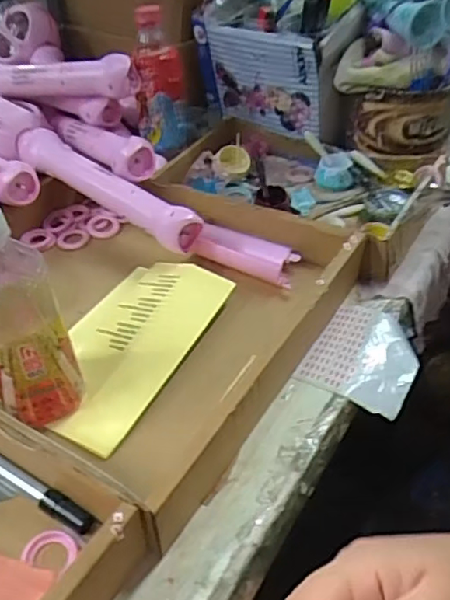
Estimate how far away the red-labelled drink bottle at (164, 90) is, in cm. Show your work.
Edge pixels: (154, 4), (167, 157)
Real span ≈ 19.0 cm
Apparent span = √((167 - 154)² + (157 - 4)²) = 154 px
Focal length ≈ 590 px
Distance from the camera = focal length × real span / apparent span = 590 × 19.0 / 154 = 72.8 cm
